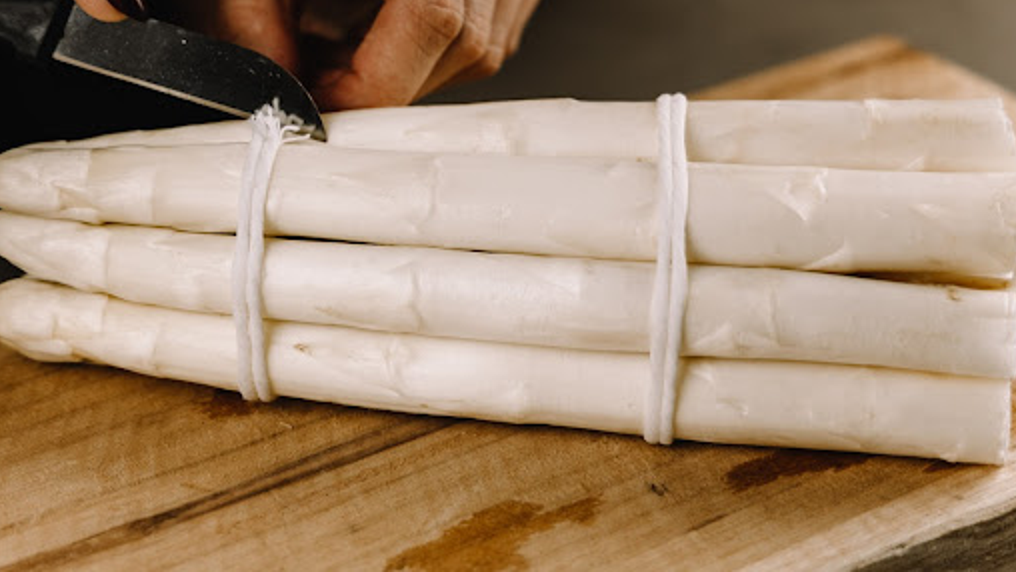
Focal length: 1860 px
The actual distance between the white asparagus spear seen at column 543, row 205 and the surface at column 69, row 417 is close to 4.5 in.
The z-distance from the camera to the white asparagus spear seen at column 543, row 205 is 14.9 in.
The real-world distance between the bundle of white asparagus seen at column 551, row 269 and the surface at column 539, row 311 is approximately 0.4 in.
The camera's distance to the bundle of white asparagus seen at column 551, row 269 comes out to 15.0 in.
